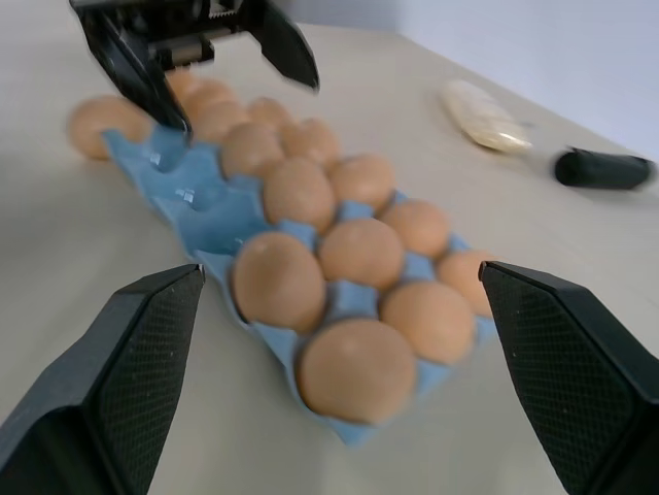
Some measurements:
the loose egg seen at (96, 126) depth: 272 millimeters.
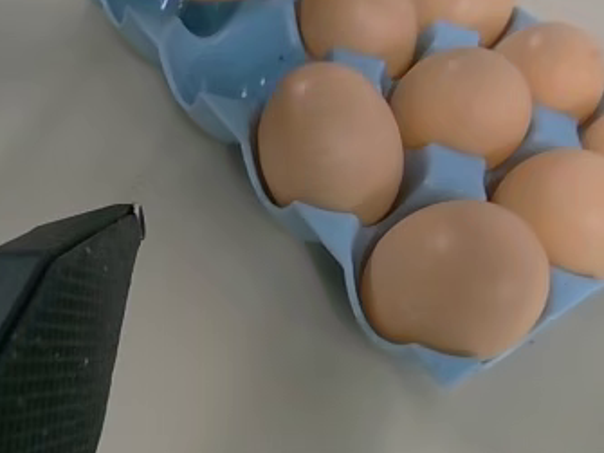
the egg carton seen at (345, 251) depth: 189 millimeters.
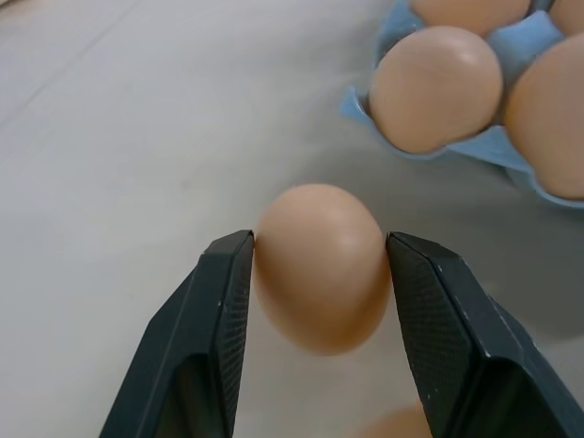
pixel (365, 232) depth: 96 millimeters.
